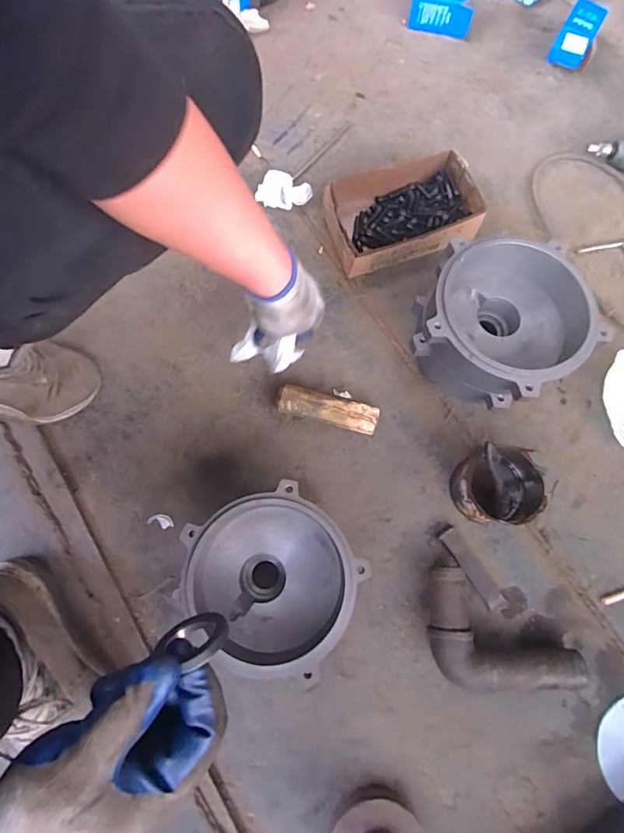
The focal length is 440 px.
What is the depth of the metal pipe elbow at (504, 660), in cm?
56.2
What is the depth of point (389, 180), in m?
0.683
